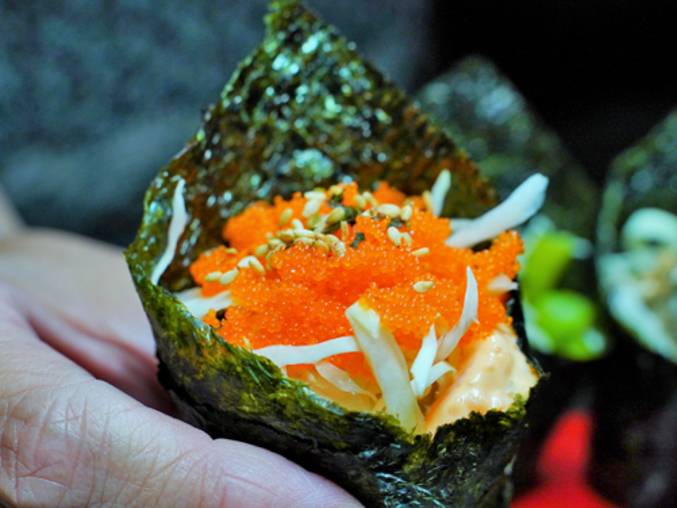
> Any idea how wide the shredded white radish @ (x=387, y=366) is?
0.5 centimeters
